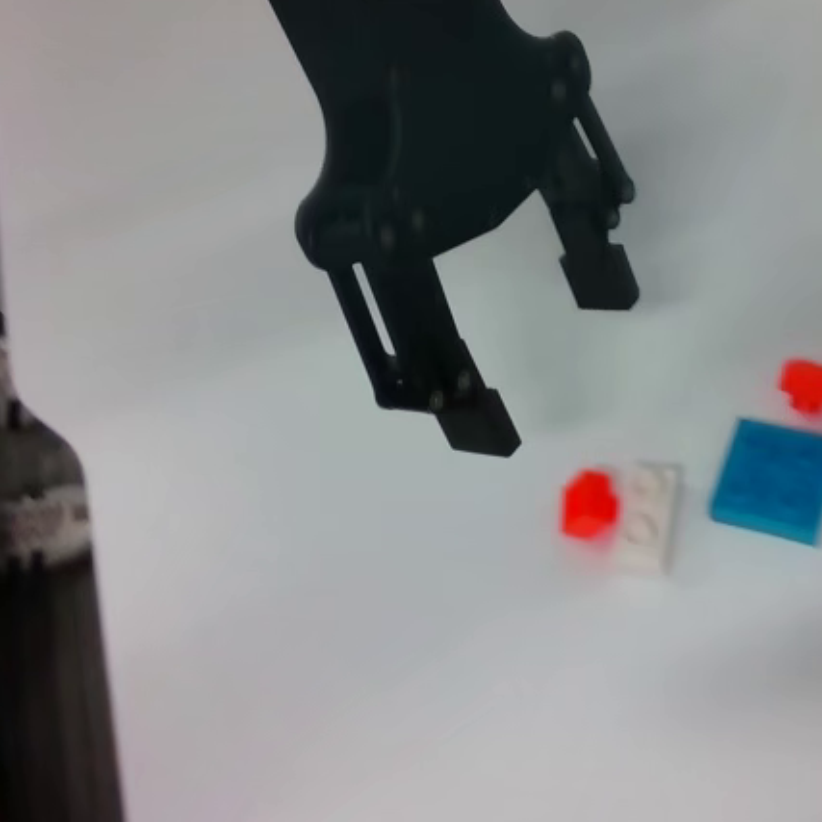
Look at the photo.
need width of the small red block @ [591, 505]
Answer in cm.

Around 1.7 centimeters across.

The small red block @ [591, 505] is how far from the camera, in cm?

The small red block @ [591, 505] sits about 34.2 centimeters away.

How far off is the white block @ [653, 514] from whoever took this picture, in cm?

34.3 centimeters, roughly.

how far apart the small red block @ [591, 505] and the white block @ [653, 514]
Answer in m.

My estimate is 0.019 meters.

